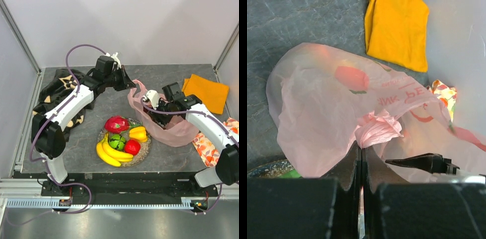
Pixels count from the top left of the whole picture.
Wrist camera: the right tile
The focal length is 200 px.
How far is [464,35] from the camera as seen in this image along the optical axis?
0.58 metres

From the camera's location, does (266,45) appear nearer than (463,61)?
Yes

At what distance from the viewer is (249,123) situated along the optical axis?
11.85 inches

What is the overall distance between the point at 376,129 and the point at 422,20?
578mm

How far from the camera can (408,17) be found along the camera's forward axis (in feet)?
1.81

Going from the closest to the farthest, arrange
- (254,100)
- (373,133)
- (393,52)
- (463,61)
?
(373,133), (254,100), (393,52), (463,61)

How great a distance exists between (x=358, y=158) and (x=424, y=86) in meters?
0.59

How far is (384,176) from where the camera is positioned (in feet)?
0.27

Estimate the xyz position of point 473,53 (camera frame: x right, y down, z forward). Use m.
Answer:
(0.322, -0.198, 0.585)

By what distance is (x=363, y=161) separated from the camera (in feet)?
0.34

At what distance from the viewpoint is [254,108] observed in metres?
0.31

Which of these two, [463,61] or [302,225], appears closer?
[302,225]

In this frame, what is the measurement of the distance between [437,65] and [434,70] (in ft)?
0.07

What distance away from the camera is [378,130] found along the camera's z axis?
0.14 metres

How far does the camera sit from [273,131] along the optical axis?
326 millimetres

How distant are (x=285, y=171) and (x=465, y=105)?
0.60 metres

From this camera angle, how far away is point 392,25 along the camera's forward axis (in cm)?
50.5

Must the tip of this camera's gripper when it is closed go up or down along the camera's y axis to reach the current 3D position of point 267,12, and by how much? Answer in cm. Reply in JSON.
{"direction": "up", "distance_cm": 19.6}

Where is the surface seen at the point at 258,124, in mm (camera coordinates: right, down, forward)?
(-174, 8, 311)

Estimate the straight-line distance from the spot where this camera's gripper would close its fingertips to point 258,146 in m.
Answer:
0.24

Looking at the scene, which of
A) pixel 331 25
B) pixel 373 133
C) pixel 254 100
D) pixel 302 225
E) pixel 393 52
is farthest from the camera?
pixel 393 52

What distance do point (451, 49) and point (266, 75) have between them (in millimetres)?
552

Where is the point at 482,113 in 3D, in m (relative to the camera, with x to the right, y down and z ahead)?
(0.379, -0.020, 0.638)

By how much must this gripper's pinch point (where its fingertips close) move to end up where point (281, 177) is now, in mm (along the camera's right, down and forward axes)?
(-138, 76, 170)

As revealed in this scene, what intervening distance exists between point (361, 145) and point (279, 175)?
0.808ft

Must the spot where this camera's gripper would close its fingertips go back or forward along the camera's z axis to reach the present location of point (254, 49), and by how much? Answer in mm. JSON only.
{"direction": "forward", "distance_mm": 156}
